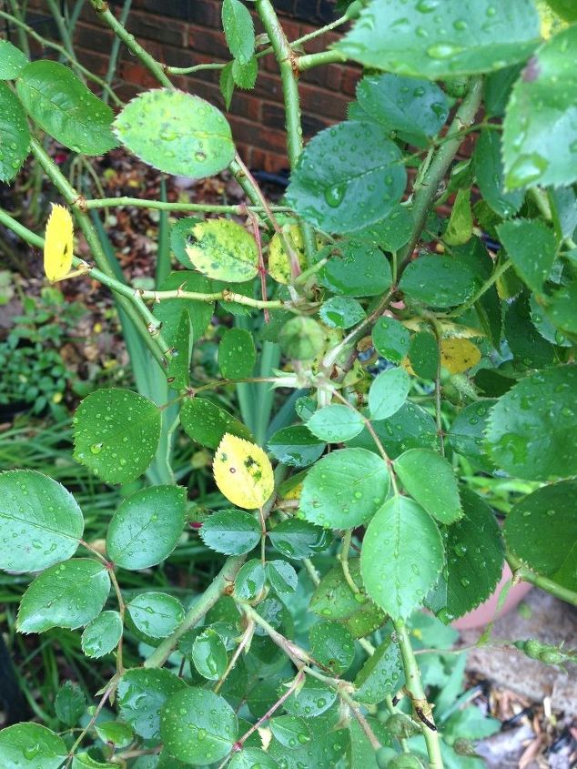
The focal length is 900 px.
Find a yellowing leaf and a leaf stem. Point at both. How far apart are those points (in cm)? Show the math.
Yellowing leaf: pixel (243, 472), depth ≈ 47.5 cm
Leaf stem: pixel (441, 165), depth ≈ 43.6 cm
Difference across the image ≈ 18.1 cm
Depth difference = 47.5 - 43.6 = 3.9 cm
Straight-line distance = √(difference across the image² + depth difference²) = √(18.1² + 3.9²) = 18.5 cm
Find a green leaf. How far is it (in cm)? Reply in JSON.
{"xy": [471, 557], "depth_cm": 46.1}
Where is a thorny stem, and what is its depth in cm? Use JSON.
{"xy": [178, 207], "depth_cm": 51.2}
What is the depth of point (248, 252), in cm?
48.6
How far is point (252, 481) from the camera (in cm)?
47.9
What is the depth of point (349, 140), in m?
0.409
